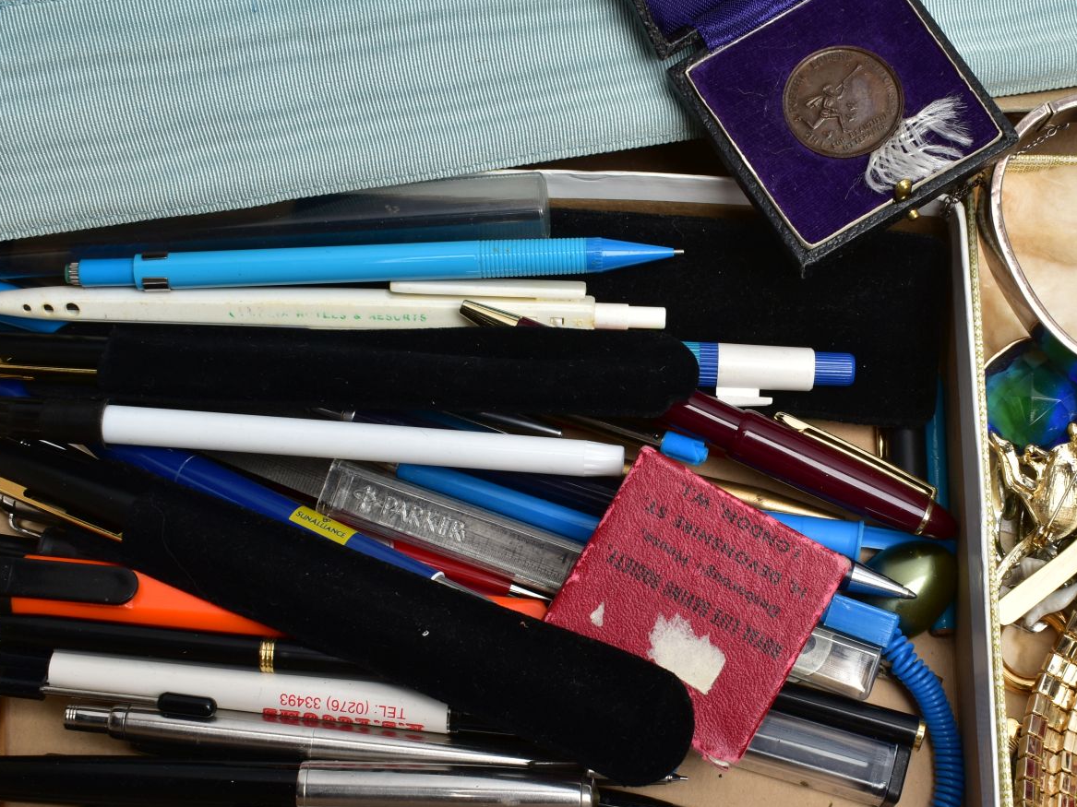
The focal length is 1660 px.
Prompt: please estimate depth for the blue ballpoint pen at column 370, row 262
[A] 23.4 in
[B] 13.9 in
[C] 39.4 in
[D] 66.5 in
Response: B

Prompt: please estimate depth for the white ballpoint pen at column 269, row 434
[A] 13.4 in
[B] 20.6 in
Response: A

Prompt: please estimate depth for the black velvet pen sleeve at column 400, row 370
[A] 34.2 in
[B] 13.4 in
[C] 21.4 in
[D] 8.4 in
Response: B

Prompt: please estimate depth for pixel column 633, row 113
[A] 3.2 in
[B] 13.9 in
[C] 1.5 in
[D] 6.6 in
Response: B

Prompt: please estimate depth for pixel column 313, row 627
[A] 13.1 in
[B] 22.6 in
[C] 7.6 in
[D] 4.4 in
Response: A

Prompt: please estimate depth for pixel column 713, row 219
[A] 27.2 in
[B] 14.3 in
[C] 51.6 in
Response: B

